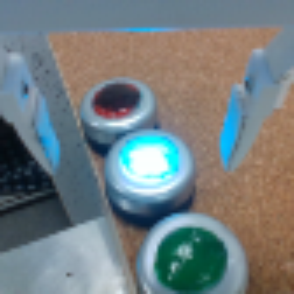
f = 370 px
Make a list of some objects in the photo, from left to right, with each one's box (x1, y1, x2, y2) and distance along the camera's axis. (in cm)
- black keyboard: [0, 119, 56, 210]; 182.3 cm
- glowing blue button: [119, 136, 178, 182]; 25.9 cm
- green push button: [154, 228, 228, 294]; 21.1 cm

